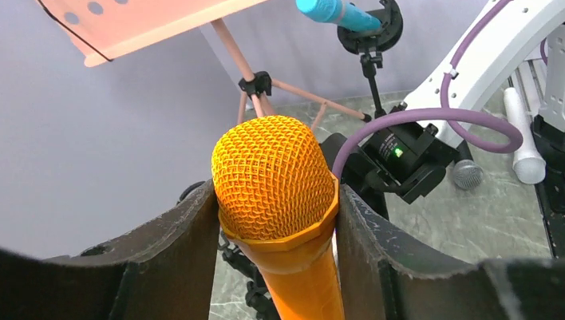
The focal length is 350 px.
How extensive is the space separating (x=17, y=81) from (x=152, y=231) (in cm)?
58.8

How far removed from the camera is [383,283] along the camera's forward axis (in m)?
0.07

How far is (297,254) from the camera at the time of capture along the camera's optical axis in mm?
129

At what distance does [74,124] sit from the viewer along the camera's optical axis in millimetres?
602

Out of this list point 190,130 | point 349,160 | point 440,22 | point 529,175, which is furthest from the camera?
point 190,130

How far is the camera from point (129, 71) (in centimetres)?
70.6

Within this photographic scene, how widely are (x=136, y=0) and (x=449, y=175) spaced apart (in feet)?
2.05

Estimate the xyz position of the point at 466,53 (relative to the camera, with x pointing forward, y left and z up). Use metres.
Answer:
(0.331, -0.183, 0.106)

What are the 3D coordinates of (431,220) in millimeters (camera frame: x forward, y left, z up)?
(631, -277, -113)

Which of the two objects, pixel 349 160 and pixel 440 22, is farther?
pixel 440 22

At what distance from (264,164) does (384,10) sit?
0.51m

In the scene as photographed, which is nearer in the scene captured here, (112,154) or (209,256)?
(209,256)

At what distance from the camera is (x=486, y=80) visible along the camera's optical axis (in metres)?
0.32

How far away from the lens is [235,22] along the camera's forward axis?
2.792 feet

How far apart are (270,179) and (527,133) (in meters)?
0.69

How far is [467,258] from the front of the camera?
57.0 cm

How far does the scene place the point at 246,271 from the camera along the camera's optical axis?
1.805ft

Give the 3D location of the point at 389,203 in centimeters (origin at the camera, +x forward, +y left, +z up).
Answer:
(68.4, -21.5, -8.8)

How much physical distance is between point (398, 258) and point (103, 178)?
2.203 feet

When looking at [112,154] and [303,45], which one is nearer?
[112,154]

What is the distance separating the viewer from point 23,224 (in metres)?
0.53

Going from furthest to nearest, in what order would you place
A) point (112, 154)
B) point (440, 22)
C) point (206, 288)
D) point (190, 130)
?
point (190, 130) > point (440, 22) > point (112, 154) > point (206, 288)

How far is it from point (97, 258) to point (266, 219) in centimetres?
6.0
